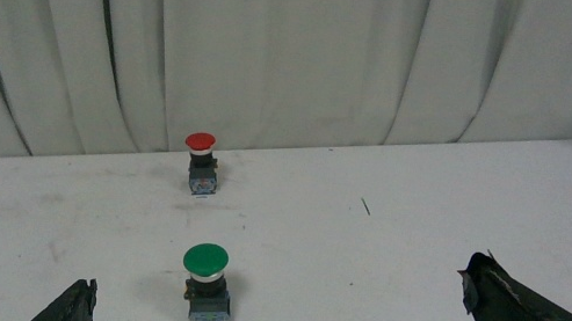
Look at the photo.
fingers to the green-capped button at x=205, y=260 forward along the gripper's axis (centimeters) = 22.4
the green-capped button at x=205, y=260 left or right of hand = left
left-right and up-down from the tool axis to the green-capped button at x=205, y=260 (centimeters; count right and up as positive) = [-2.5, -18.3]
